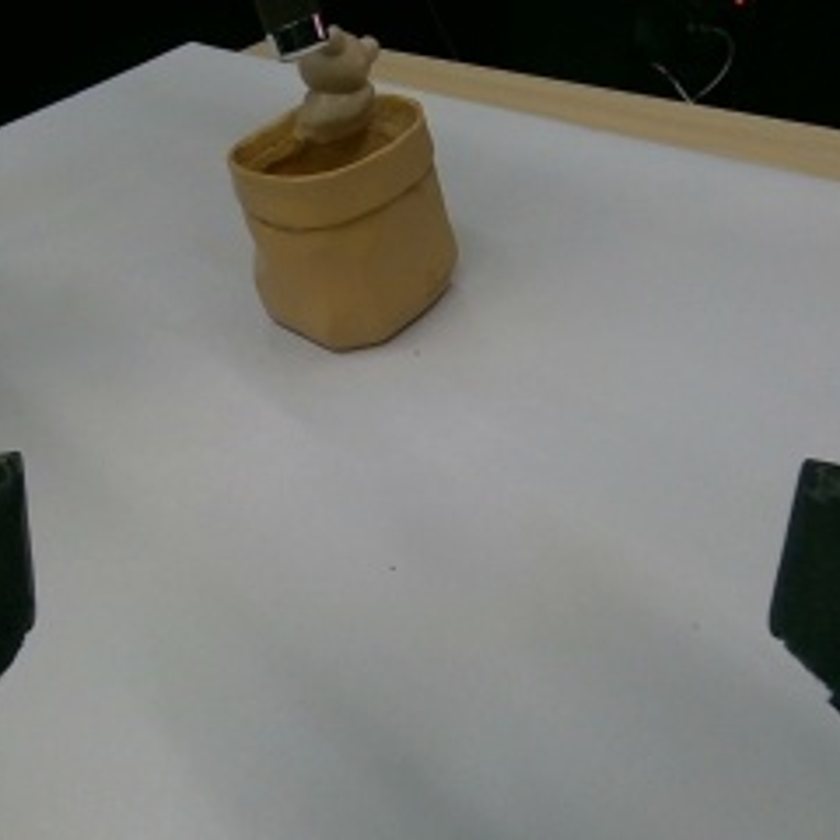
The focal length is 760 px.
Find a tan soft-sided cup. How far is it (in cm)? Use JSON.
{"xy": [344, 201], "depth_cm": 26.5}
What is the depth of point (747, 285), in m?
0.30
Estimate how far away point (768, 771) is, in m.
0.17
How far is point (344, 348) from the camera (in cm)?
30.8
